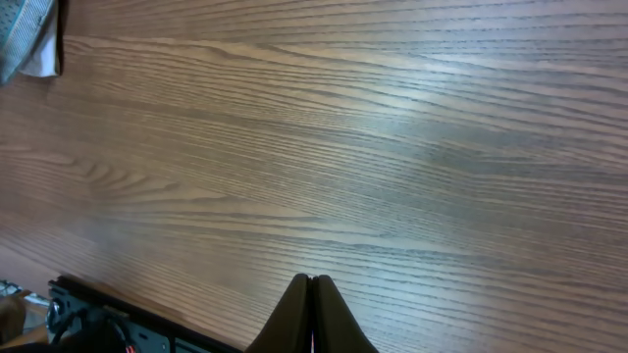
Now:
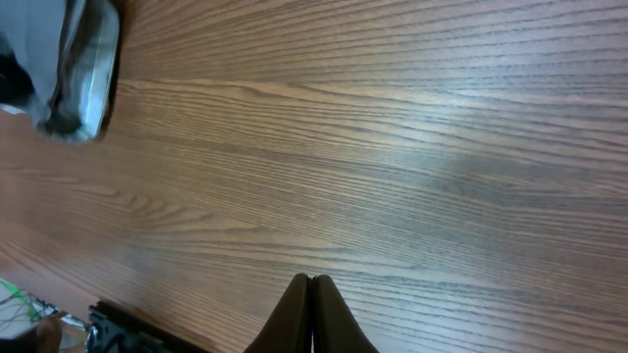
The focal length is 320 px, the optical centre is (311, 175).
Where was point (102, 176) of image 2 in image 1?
[57, 144]
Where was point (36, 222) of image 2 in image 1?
out of view
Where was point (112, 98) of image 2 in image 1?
[61, 56]
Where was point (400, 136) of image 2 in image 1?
[373, 102]
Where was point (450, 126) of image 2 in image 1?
[423, 92]
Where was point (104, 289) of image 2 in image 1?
[65, 264]
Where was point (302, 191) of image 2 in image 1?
[272, 159]
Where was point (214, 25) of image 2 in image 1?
out of view
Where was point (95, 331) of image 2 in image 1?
[57, 307]
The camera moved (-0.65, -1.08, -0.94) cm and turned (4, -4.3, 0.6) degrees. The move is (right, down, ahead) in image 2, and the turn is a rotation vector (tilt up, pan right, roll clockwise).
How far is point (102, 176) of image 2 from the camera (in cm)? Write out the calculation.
Same point in image 1: (57, 144)
Lens distortion: small
Corrected for the turn = (57, 144) rotated by (-4, 4.3, -0.6) degrees = (95, 170)
Parallax in x = 95 - 102 = -7 px, too small to triangulate
Depth ≈ 48.6 cm
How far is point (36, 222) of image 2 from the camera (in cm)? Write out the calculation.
Same point in image 1: out of view, so can't triangulate
Depth ≈ 59.0 cm
